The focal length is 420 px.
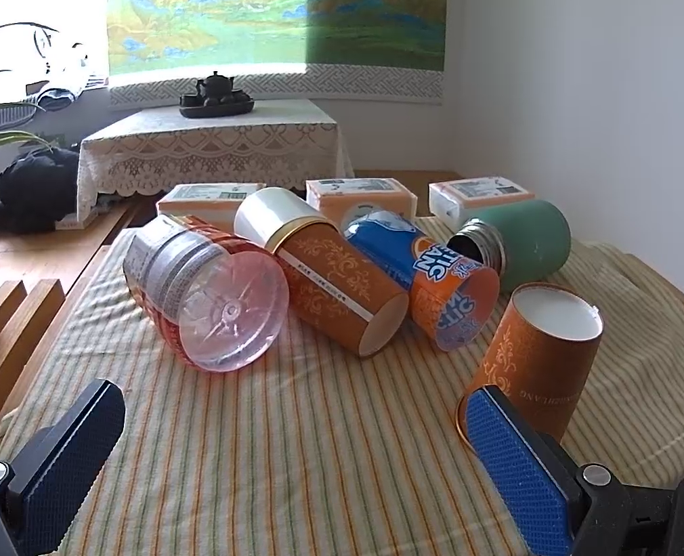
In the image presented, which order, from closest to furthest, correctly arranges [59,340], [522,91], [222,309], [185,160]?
[222,309]
[59,340]
[185,160]
[522,91]

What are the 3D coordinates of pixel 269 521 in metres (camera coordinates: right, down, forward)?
(-0.031, 0.114, 0.169)

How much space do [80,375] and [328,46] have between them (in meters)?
1.667

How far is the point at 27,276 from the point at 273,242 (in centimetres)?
98.8

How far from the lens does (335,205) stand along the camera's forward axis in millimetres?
435

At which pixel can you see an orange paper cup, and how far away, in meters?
(538, 360), 0.175 meters

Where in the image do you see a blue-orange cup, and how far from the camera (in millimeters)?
(429,273), 276 millimeters

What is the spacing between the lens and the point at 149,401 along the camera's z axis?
0.224 metres

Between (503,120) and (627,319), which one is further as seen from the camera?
(503,120)

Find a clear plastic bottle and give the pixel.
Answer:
(207, 301)

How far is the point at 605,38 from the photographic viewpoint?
0.852 metres

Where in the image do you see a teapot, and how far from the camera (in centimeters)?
(215, 97), 116.7 centimeters

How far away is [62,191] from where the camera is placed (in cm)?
106.5

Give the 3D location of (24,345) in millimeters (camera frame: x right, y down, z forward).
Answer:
(-281, 65, 290)

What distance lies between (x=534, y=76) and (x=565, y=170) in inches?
14.14

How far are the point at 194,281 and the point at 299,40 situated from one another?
162.4cm

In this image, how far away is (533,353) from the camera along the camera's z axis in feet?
0.578

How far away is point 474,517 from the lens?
0.175 meters

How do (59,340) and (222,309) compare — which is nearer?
(222,309)

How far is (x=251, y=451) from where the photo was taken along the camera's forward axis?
20.4 centimetres

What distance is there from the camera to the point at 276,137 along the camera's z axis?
101.8 centimetres
